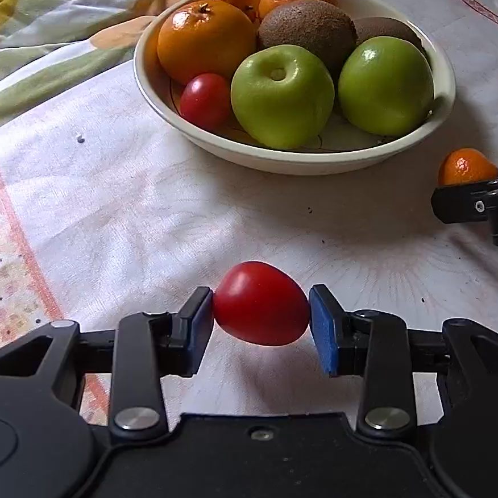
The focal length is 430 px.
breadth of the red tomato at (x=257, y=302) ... 3 cm.
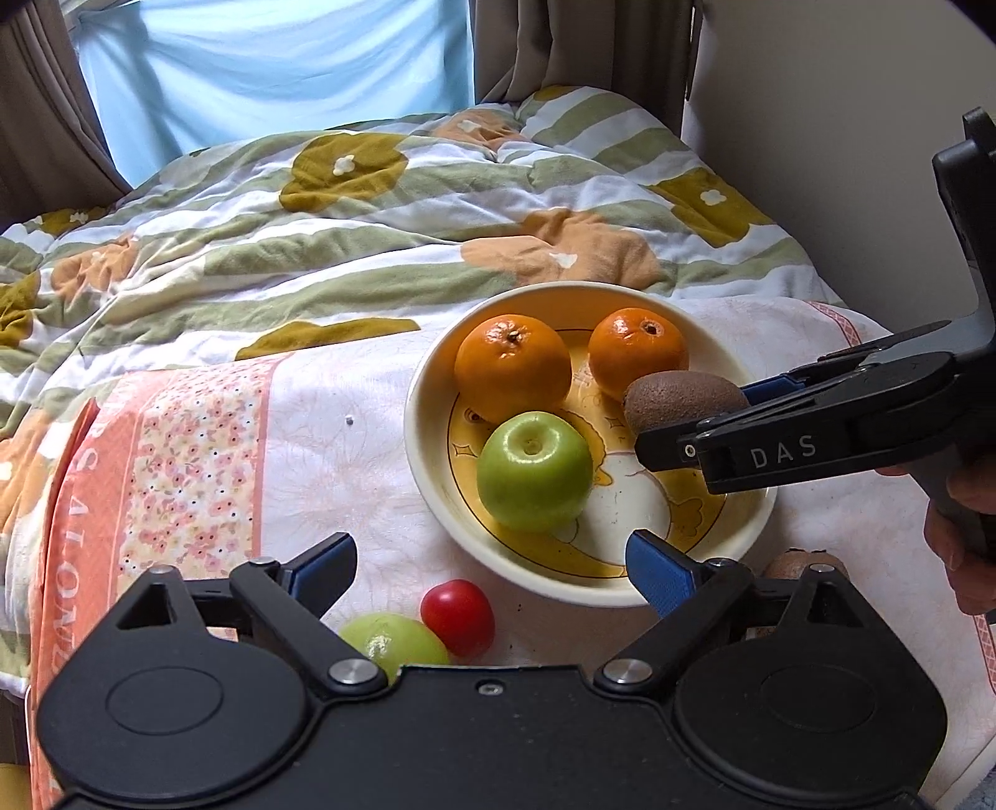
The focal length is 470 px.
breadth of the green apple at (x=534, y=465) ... 5 cm.
